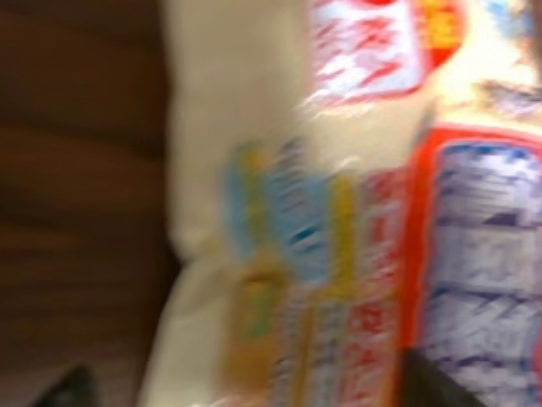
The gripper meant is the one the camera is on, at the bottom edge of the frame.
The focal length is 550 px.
### Tell me which way, left or right, the TCP should go for the bag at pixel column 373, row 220.
right

### wrist camera vertical offset from the tool axis to the bag
No need to be exact.
up by 1 inch

